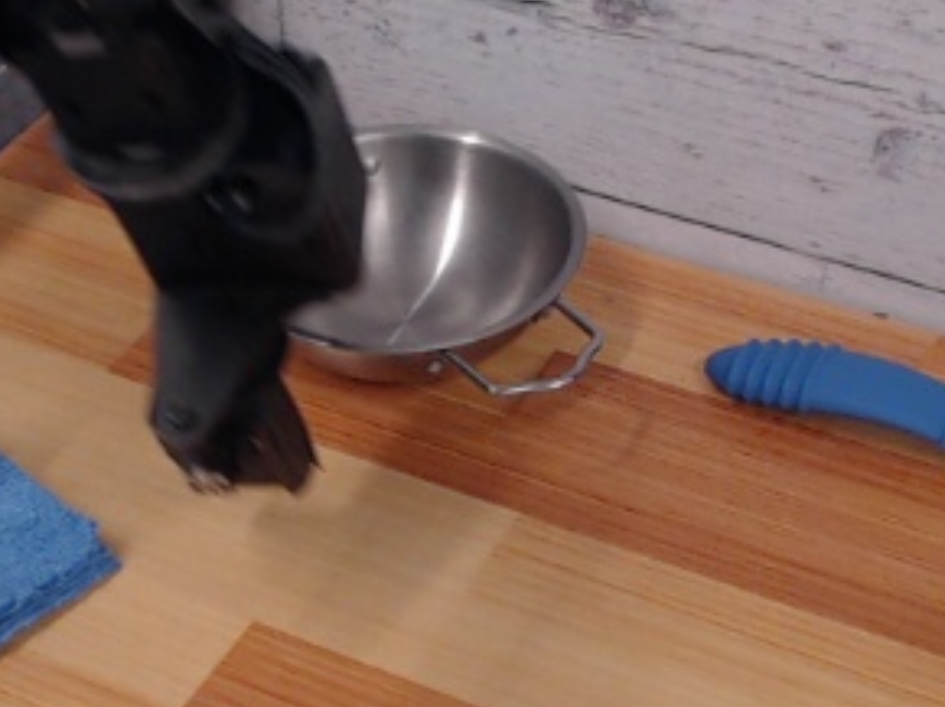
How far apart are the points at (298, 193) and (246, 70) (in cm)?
2.7
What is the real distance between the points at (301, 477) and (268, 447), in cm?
2.6
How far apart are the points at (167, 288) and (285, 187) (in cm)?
5.0
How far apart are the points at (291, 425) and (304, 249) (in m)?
0.050
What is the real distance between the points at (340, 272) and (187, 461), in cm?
5.4
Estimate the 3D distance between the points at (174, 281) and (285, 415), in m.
0.038
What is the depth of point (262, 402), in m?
0.431
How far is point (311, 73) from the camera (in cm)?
39.2
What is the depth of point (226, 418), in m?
0.429
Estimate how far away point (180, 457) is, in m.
0.446
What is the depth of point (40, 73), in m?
0.366
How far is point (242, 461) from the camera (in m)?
0.446
